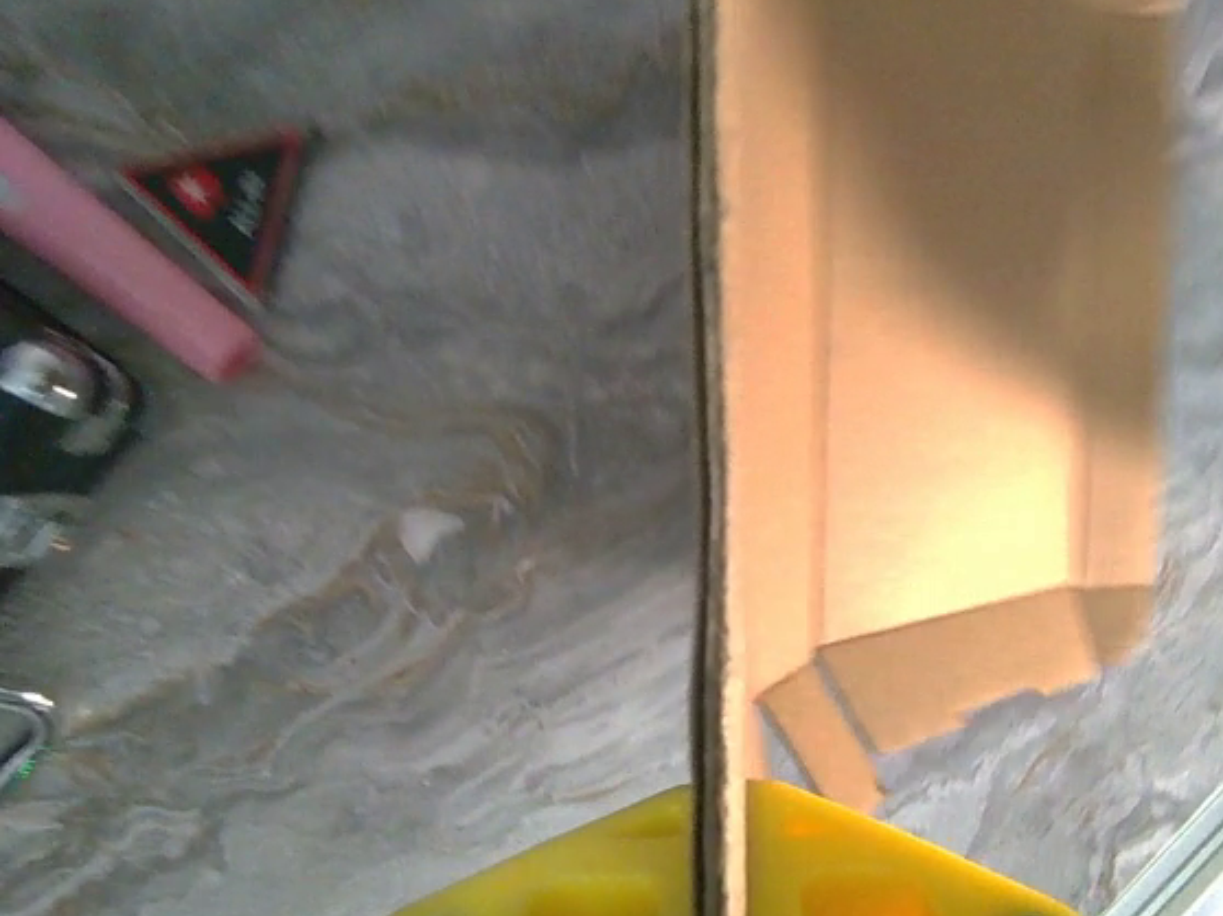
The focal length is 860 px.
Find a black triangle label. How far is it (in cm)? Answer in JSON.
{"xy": [222, 200], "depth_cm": 28.7}
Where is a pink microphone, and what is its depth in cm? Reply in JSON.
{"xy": [51, 213], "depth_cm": 26.0}
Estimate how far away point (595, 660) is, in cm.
31.2
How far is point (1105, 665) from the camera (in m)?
0.342
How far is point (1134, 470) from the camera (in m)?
0.343
